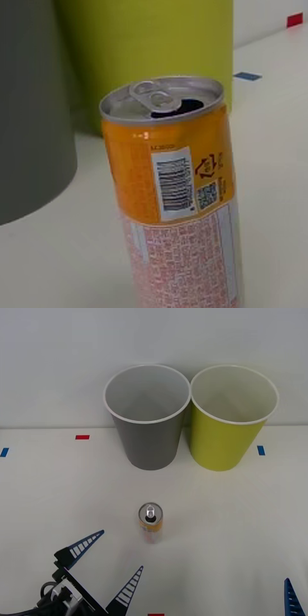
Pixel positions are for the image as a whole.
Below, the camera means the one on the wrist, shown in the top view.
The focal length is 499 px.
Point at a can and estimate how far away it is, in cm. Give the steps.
Location: (183, 223)
Opposite edges: (124, 234), (236, 213)
Size in pixels = √((236 − 124)² + (234 − 213)²) = 114 px
Real size ≈ 4.9 cm
Depth = focal length × real size ÷ size in pixels = 499 × 4.9 ÷ 114 = 21.4 cm
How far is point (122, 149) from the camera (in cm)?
19.2
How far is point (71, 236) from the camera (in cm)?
35.7
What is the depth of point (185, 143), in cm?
18.7
